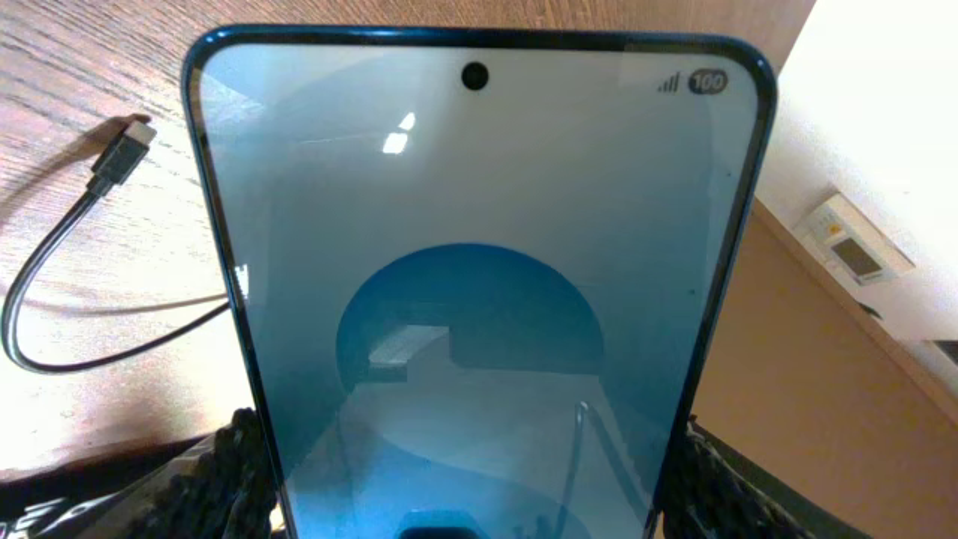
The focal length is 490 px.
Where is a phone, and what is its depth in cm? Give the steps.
Pixel: (476, 184)
Endpoints: (226, 280), (723, 288)
Apparent size = sqrt((723 - 226)**2 + (288 - 280)**2) = 497 px
Actual size ~ 8.0 cm
Depth = focal length * actual size / apparent size = 490 * 8.0 / 497 = 7.9 cm
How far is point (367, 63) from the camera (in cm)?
6.7
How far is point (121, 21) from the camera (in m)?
0.149
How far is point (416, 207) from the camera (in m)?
0.073
